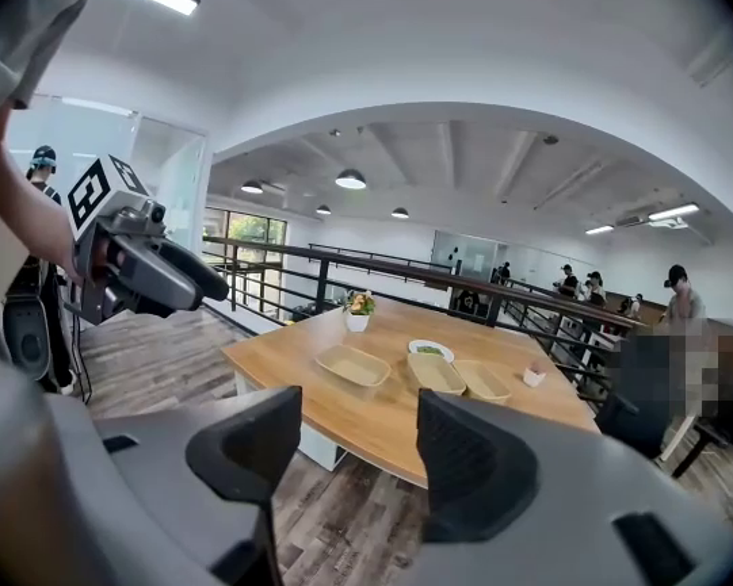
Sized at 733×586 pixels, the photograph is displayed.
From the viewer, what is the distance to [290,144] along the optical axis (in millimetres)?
3658

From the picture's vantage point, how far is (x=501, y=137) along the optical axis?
2.768m

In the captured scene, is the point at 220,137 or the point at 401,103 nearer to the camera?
the point at 401,103

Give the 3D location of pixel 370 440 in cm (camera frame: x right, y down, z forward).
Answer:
(0.8, 25.3, 30.6)

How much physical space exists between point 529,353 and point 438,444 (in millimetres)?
1006

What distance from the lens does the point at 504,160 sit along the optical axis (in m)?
3.442

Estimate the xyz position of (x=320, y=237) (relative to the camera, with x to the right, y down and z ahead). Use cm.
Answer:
(-169.0, -204.4, 724.1)

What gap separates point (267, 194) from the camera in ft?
17.720

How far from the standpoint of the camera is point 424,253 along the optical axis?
635.1cm

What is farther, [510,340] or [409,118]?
[409,118]

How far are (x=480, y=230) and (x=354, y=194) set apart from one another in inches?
164.00

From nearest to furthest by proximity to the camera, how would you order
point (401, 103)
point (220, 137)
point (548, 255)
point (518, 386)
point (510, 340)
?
point (518, 386) → point (510, 340) → point (401, 103) → point (220, 137) → point (548, 255)

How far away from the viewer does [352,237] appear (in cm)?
701.1

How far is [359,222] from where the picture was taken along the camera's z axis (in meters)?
6.801

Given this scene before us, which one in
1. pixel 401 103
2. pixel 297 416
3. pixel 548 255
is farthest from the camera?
pixel 548 255

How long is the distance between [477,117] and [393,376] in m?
1.723

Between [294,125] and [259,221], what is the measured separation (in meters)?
5.108

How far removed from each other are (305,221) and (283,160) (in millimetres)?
2550

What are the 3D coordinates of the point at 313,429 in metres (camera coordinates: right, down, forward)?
(-0.097, 0.254, 0.331)

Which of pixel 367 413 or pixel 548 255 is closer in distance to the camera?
pixel 367 413

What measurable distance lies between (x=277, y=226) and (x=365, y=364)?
23.100 ft

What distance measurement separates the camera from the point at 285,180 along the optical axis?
5.366m

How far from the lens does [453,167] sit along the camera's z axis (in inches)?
166.42
